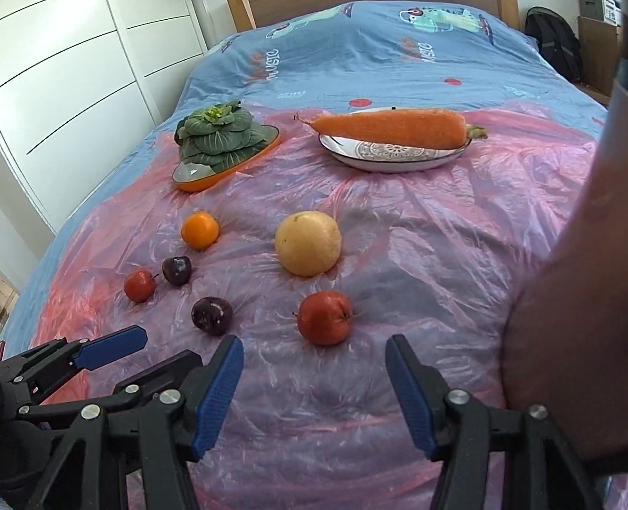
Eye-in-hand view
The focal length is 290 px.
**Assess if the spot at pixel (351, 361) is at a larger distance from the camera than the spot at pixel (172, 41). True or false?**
false

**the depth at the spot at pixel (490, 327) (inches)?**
6.0 inches

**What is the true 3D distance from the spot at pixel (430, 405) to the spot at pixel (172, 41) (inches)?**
70.7 inches

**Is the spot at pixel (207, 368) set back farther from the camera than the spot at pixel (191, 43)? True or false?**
false

